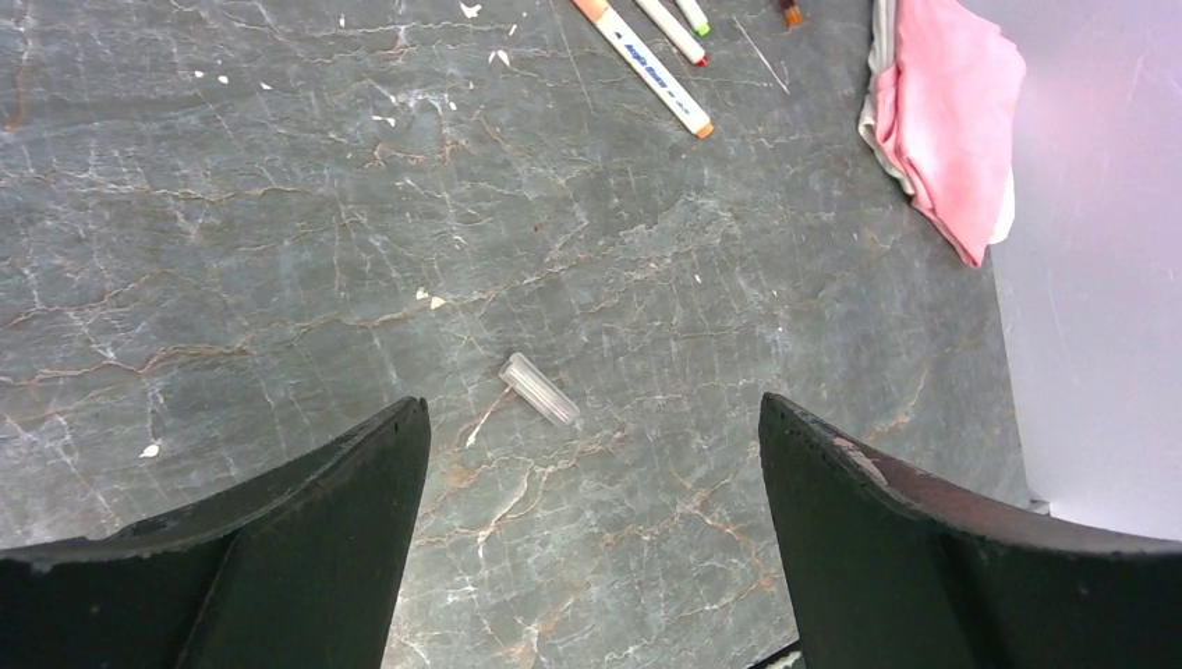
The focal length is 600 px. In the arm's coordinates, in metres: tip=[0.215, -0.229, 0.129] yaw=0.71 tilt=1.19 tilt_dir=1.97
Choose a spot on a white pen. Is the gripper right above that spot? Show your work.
White pen: pixel (679, 35)
Where the gripper would land: (414, 431)
Gap right in the image ≈ 0.144 m
Gap up in the image ≈ 0.239 m
Image right, in the arm's axes = (cos(yaw), sin(yaw)) = (cos(0.71), sin(0.71)) = (0.758, 0.652)
Image up, in the arm's axes = (-sin(yaw), cos(yaw)) = (-0.652, 0.758)
Move = gap right × image right + gap up × image up = 0.144 × (0.758, 0.652) + 0.239 × (-0.652, 0.758) = (-0.047, 0.275) m
New position = tip + move = (0.215, -0.229) + (-0.047, 0.275) = (0.168, 0.046) m
Distance to move = √((-0.047)² + 0.275²) = 0.279 m
Lined up (within 0.02 m)? 0.279 ≥ 0.02, so no
